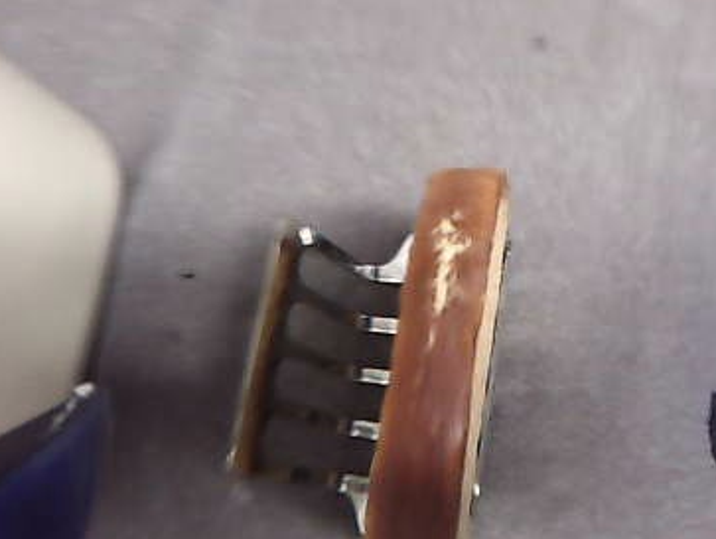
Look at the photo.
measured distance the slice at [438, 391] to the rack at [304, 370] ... 15.7 centimetres.
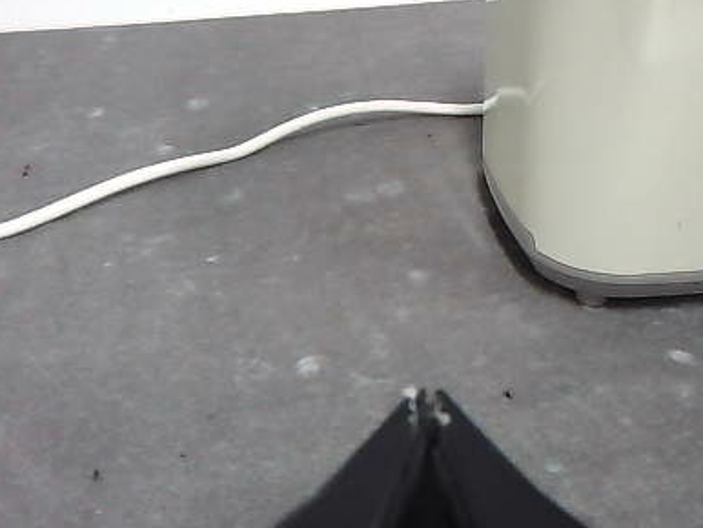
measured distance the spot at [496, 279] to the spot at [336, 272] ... 7.4 centimetres.
